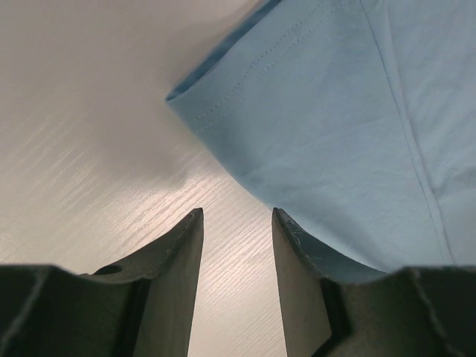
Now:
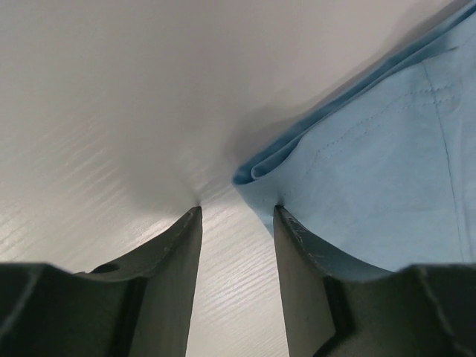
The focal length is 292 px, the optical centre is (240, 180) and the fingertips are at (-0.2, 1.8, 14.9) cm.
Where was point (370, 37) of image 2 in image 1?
out of view
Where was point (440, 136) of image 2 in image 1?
[370, 34]
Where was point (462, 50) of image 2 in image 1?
out of view
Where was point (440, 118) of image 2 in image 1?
[367, 14]
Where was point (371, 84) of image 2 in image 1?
out of view
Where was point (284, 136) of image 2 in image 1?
[217, 51]
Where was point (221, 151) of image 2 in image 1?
[154, 74]
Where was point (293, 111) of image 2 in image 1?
[222, 24]
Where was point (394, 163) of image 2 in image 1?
[334, 73]
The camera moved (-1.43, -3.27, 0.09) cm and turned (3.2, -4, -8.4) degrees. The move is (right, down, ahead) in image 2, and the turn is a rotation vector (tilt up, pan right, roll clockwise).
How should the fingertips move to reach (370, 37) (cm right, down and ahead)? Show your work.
In image 1: out of view, so can't triangulate
Estimated depth: about 13.2 cm
Right of the camera: about 6.0 cm
Down from the camera: about -6.6 cm
Offset = (right, down, depth) - fingertips = (6.0, -6.6, 13.2) - (-0.2, 1.8, 14.9) = (6.2, -8.4, -1.7) cm
If I closed now, would that point be between the fingertips? no
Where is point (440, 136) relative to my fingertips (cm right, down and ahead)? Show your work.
In image 1: (370, 34)
Lens distortion: small
With the camera's turn undone = (370, 34) rotated by (-3.2, 4, 8.4) degrees = (411, 71)
Parallax in y = 71 - 136 = -65 px
Pixels from centre = 71 - 180 = -109 px
Depth = (focal length * move down - pixels from centre * move ahead) / parallax = (292 * (-3.27) - (-109) * 0.09) / (-65) = (-954.84 - (-9.81)) / (-65) = -945.03 / (-65) = 14.5 cm
Right of the camera: about 10.1 cm
Down from the camera: about -2.2 cm
Offset = (right, down, depth) - fingertips = (10.1, -2.2, 14.5) - (-0.2, 1.8, 14.9) = (10.3, -4.0, -0.4) cm
If I closed now, would that point be between the fingertips? no
